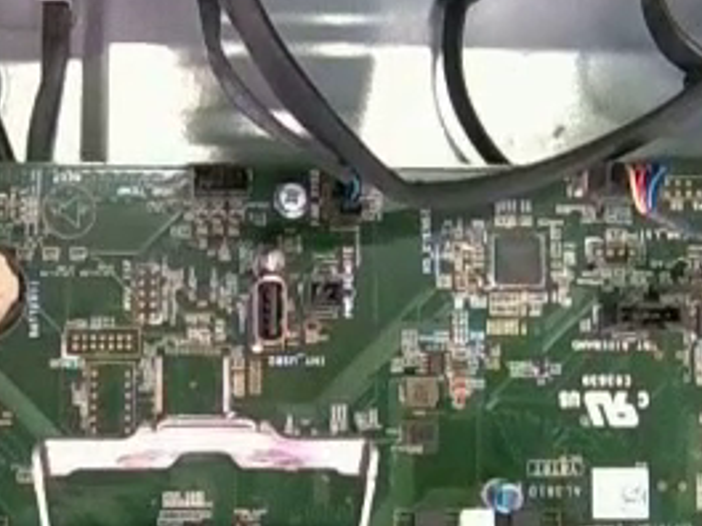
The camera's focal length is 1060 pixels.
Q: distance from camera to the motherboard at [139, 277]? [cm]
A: 23.6 centimetres.
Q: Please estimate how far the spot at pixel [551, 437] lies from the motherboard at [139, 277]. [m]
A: I get 0.100 metres.
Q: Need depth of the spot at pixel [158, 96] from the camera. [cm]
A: Roughly 25.9 centimetres.
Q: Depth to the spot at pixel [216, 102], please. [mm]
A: Close to 261 millimetres.
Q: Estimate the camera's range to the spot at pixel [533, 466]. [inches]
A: I'd estimate 9.6 inches.
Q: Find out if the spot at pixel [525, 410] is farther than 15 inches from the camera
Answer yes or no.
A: No
